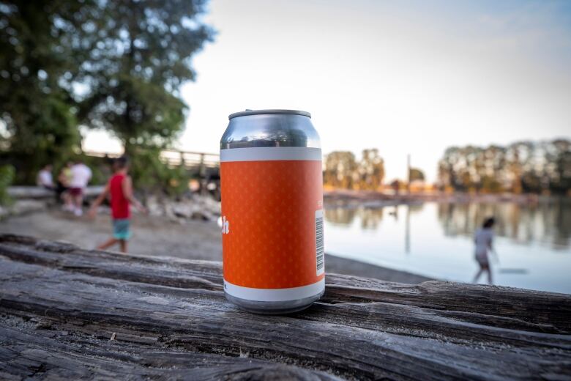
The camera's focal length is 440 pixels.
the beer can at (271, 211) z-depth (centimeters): 25.9
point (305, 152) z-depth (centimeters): 26.5
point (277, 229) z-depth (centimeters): 25.9
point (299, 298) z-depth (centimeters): 26.3
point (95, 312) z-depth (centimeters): 28.5
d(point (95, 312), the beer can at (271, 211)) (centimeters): 13.7
